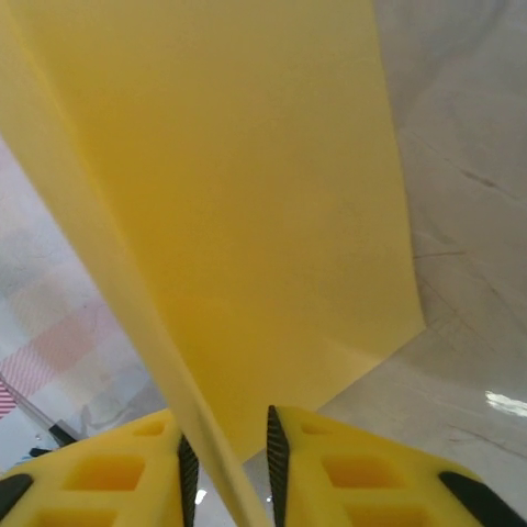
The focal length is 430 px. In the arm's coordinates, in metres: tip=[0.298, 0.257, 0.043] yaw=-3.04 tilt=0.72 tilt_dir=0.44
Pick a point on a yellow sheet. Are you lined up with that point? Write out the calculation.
Yellow sheet: pixel (204, 143)
Going straight down, the gripper lands at: (302, 349)
Gap right in the image ≈ -0.030 m
Gap up in the image ≈ 0.046 m
Image right, in the arm's axes = (cos(yaw), sin(yaw)) = (cos(-3.04), sin(-3.04)) = (-0.995, -0.101)
Image up, in the arm's axes = (-sin(yaw), cos(yaw)) = (0.101, -0.995)
Move = gap right * image right + gap up * image up = -0.030 * (-0.995, -0.101) + 0.046 * (0.101, -0.995) = (0.034, -0.043) m
Target = tip + move = (0.298, 0.257) + (0.034, -0.043) = (0.332, 0.214) m
Length of the move = sqrt(0.034^2 + (-0.043)^2) = 0.055 m
Lined up (within 0.02 m)? 0.055 >= 0.02, so no
